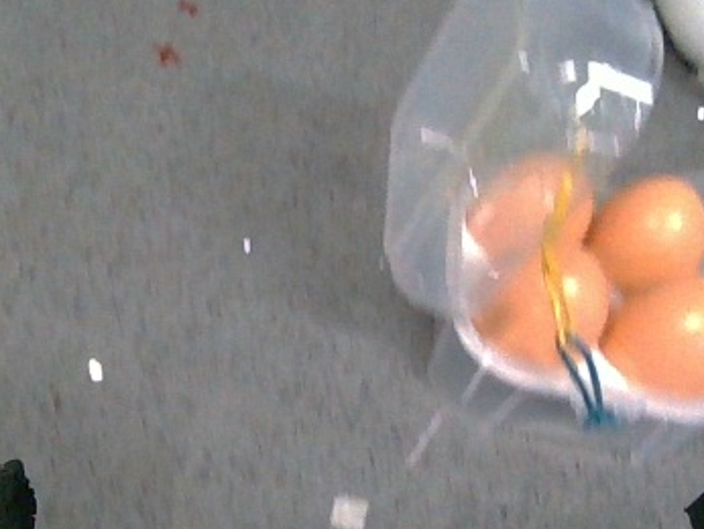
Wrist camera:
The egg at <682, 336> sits 182 mm from the gripper's fingertips.
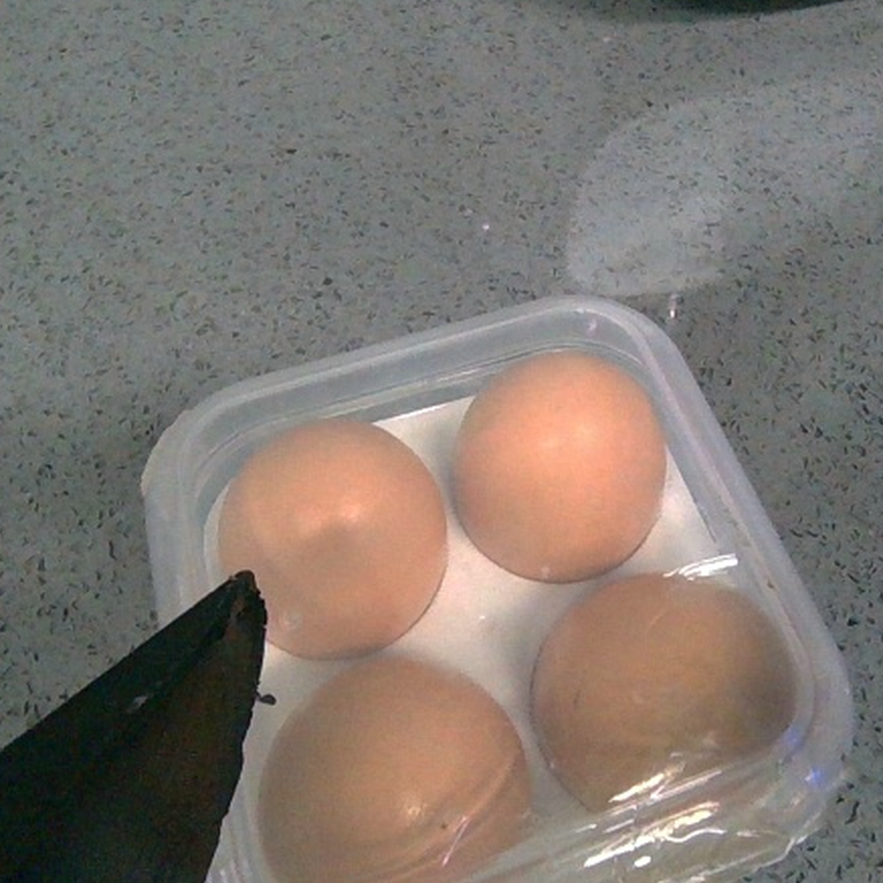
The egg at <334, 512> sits 47 mm from the gripper's fingertips.
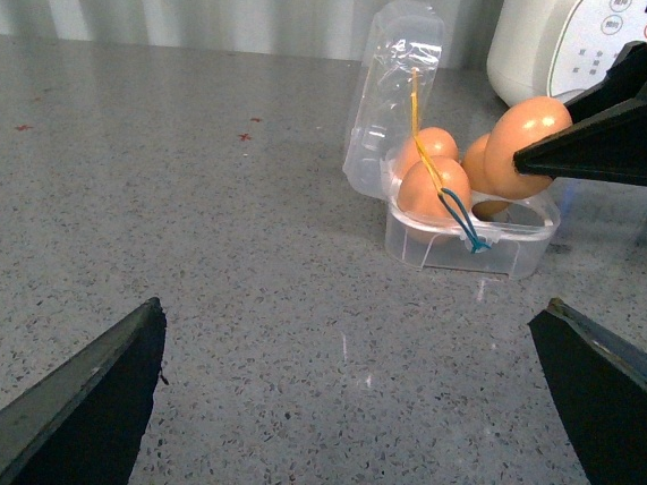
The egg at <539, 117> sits 176 mm from the gripper's fingertips.
